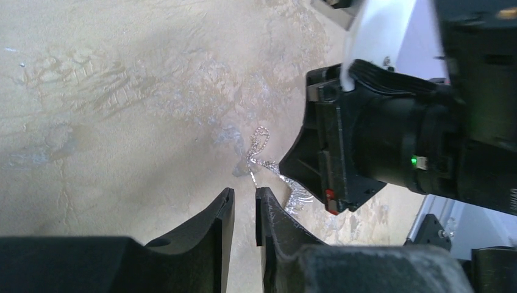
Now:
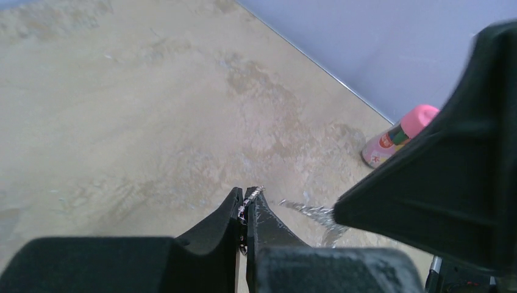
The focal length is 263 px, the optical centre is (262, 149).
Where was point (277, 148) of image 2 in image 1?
[298, 82]
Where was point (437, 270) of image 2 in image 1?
[412, 238]
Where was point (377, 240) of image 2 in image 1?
[371, 202]
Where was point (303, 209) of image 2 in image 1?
hidden
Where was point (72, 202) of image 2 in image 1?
[39, 74]
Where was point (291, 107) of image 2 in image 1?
[319, 42]
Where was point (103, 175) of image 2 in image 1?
[89, 51]
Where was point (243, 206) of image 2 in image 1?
on the gripper
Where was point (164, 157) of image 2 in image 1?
[173, 52]
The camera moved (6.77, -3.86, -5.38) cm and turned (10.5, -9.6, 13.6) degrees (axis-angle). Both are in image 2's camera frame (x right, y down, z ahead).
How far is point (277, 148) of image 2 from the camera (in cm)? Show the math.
In image 1: (298, 82)
Lens distortion: small
Corrected for the turn = (298, 82) rotated by (-10.5, 9.6, -13.6) degrees = (331, 118)
Disparity in x = 331 − 277 = 54 px
Pixels from centre = 331 − 262 = 69 px
Depth = (focal length × move right − pixels from centre × move ahead) / disparity = (263 × 6.77 − 69 × (-5.38)) / 54 = (1780.51 − (-371.22)) / 54 = 2151.73 / 54 = 39.8 cm
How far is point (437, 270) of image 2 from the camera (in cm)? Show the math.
In image 1: (412, 238)
Lens distortion: small
Corrected for the turn = (412, 238) rotated by (-10.5, 9.6, -13.6) degrees = (520, 259)
Disparity in x = 520 − 437 = 83 px
Pixels from centre = 520 − 262 = 258 px
Depth = (focal length × move right − pixels from centre × move ahead) / disparity = (263 × 6.77 − 258 × (-5.38)) / 83 = (1780.51 − (-1388.04)) / 83 = 3168.55 / 83 = 38.2 cm
